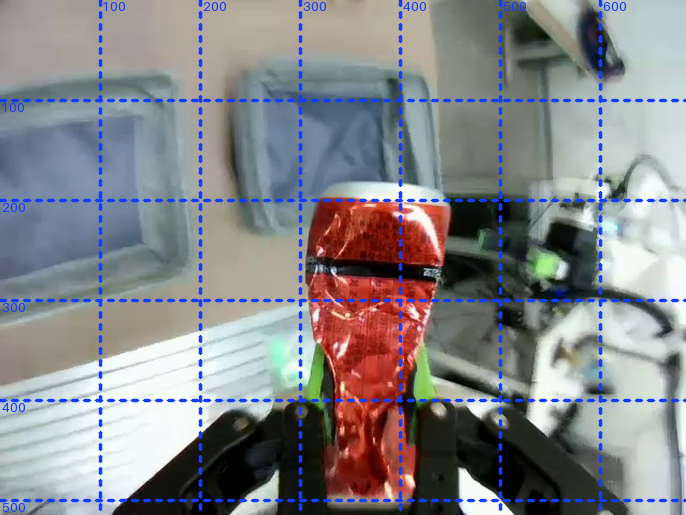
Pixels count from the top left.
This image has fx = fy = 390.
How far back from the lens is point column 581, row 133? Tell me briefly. Close to 2704mm.
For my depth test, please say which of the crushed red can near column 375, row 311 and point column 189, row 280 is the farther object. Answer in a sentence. Point column 189, row 280 is more distant.
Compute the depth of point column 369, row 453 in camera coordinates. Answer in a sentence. The camera is 125mm from point column 369, row 453.
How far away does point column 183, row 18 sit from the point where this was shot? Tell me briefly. Somewhere near 388mm.
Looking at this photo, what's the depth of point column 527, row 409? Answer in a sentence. I'd say 1488mm.
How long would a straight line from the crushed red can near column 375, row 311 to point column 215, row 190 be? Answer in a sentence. They're about 392mm apart.
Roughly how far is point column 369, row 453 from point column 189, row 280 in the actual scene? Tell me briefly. Roughly 389mm.
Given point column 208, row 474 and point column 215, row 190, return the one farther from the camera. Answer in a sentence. Point column 215, row 190 is further away.
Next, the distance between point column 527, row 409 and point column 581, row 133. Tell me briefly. Estimated: 2405mm.
